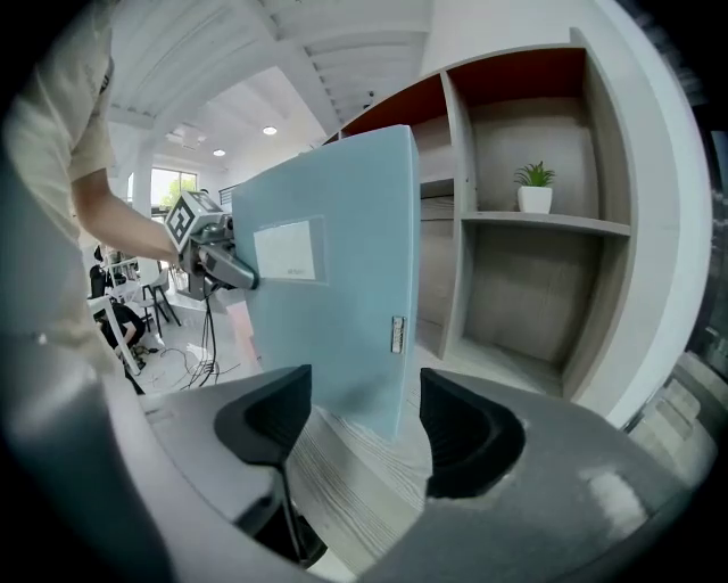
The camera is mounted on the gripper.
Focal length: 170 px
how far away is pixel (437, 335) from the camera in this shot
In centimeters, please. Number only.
39.6
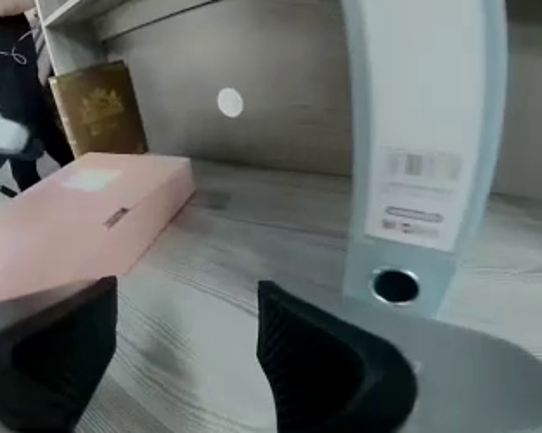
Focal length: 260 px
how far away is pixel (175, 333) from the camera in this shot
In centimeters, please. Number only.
21.6
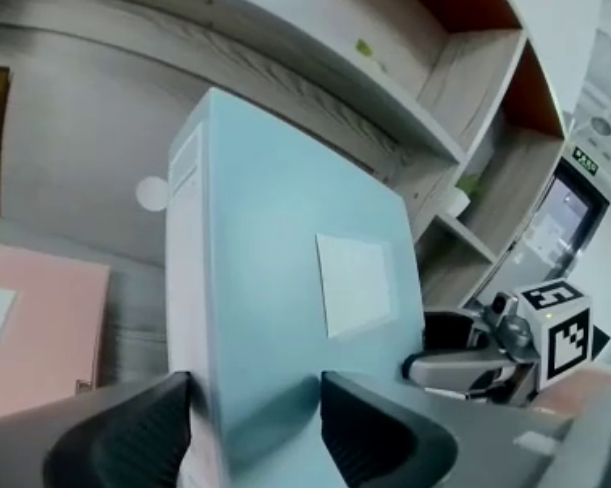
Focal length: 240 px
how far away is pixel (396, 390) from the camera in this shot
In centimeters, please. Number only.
7.0
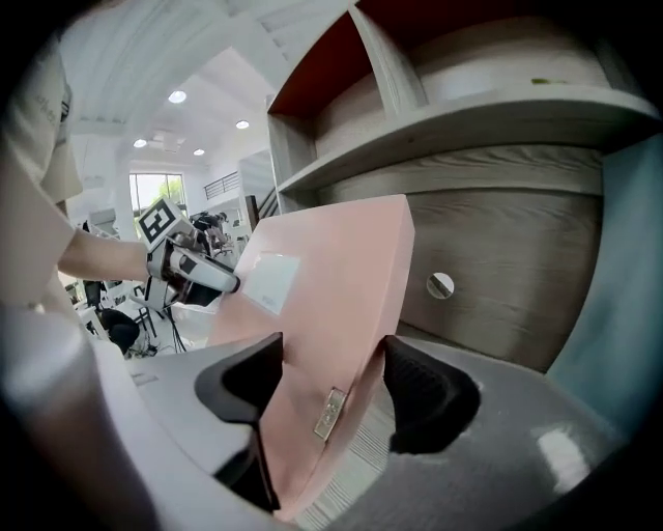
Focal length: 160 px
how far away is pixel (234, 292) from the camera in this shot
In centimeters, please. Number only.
17.9
